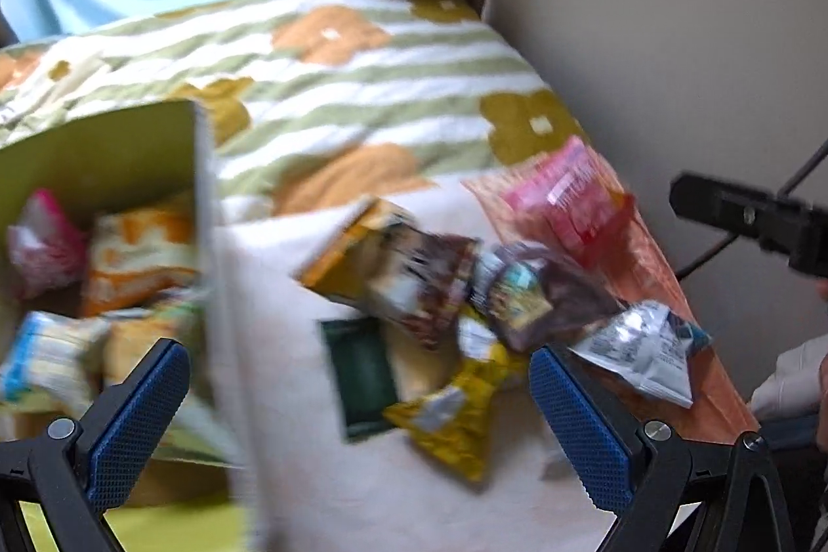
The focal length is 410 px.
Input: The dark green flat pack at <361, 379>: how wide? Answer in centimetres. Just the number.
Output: 4.5
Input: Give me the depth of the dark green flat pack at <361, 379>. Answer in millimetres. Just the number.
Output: 287
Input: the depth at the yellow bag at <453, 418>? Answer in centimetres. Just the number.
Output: 24.6
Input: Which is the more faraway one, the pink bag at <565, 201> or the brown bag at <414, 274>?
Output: pink bag
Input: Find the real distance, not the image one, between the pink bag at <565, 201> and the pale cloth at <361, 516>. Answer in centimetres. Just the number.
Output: 32.4
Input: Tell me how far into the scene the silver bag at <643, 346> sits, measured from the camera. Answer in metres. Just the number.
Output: 0.235
